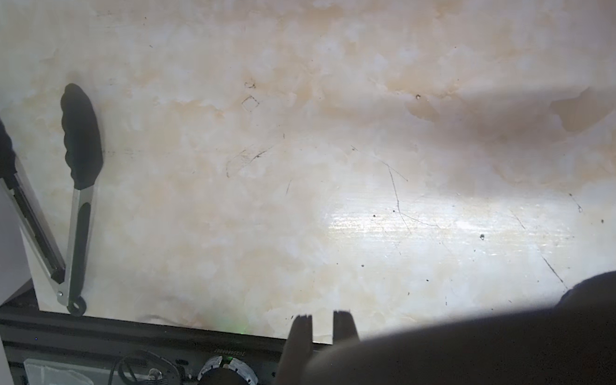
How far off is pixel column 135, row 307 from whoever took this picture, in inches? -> Pixel column 135, row 307 has a depth from the camera of 14.7in.
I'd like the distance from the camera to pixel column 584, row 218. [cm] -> From the lens, pixel column 584, row 218 is about 24.8cm away.
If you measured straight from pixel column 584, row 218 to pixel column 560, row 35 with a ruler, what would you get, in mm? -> Between pixel column 584, row 218 and pixel column 560, row 35, the distance is 136mm.
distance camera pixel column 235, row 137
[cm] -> The estimated depth of pixel column 235, row 137 from the camera is 28.7cm.
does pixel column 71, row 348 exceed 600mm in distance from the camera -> No.
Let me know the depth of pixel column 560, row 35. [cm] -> Pixel column 560, row 35 lies at roughly 21.1cm from the camera.
